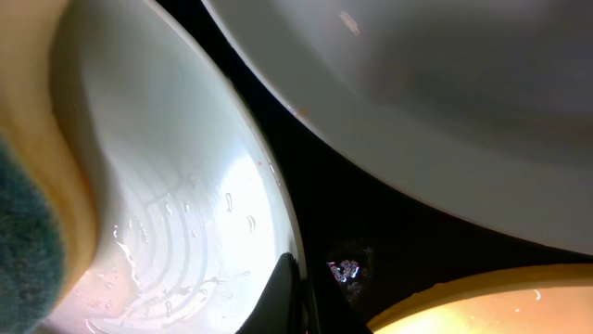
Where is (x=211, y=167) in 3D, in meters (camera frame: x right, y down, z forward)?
(-0.026, 0.001, 0.096)

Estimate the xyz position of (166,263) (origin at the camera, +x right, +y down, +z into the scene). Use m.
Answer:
(-0.048, 0.037, 0.113)

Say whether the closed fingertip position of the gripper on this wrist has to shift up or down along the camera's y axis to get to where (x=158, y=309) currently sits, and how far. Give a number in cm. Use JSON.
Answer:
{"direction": "down", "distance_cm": 2.2}

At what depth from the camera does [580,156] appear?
0.072 metres

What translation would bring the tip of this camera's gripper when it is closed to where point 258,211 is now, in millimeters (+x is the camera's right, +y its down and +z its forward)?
(-11, -21, 0)

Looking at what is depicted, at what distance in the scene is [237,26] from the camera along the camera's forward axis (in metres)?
0.073

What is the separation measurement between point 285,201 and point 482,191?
0.173 ft

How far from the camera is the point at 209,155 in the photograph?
0.309ft

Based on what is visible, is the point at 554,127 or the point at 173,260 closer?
the point at 554,127

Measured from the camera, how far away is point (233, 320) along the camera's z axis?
115mm

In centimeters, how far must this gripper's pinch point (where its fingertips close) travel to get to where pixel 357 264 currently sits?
2.2

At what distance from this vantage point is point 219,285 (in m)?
0.111

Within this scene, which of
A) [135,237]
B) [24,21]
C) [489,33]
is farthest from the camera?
[135,237]

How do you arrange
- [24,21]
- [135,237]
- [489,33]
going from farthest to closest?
[135,237]
[24,21]
[489,33]

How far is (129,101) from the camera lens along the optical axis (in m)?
0.096

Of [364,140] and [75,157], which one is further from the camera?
[75,157]

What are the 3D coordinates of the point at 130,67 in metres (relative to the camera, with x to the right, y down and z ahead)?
(-0.050, -0.030, 0.091)

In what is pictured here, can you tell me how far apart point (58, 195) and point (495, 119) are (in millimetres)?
142

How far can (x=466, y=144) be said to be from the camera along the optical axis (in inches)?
3.04

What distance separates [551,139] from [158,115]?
10.8cm

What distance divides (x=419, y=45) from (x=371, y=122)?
0.021 m

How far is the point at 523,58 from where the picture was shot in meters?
0.068

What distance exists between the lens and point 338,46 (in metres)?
0.075

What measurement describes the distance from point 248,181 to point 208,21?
0.152ft

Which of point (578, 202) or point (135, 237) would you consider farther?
point (135, 237)

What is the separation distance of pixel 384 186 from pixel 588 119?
0.162ft

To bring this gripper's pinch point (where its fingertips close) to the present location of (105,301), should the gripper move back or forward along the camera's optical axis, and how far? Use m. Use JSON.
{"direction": "forward", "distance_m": 0.029}
